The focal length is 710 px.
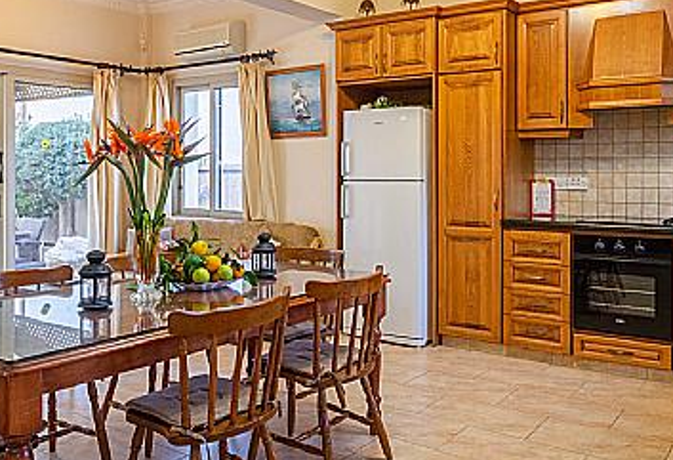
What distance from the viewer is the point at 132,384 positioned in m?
4.35

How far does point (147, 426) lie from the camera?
8.19 ft

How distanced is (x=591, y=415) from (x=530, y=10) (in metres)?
2.65

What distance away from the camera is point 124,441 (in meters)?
3.55

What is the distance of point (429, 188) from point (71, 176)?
3.49m

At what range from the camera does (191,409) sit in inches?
98.8

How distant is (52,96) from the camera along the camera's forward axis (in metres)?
6.48

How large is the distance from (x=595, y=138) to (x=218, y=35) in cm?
343

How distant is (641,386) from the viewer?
4.21 meters

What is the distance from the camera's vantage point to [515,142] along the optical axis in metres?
4.93

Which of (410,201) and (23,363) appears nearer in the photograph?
(23,363)

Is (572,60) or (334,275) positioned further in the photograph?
(572,60)

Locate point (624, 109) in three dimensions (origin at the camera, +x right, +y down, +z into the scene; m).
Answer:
(1.96, -0.82, 4.68)

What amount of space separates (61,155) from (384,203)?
316cm

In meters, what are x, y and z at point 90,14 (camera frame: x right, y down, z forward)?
(-2.26, -1.99, 6.55)

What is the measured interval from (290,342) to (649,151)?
2.84 m

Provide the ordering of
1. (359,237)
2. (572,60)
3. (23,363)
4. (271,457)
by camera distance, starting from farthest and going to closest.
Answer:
(359,237)
(572,60)
(271,457)
(23,363)

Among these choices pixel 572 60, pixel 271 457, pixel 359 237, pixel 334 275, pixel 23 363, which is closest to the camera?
pixel 23 363

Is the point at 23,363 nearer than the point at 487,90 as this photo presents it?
Yes

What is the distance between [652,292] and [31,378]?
3.52 meters

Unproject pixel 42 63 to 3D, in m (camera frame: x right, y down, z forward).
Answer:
(-2.51, -1.44, 6.18)

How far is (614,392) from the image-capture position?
13.5 ft

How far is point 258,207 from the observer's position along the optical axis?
6203 mm
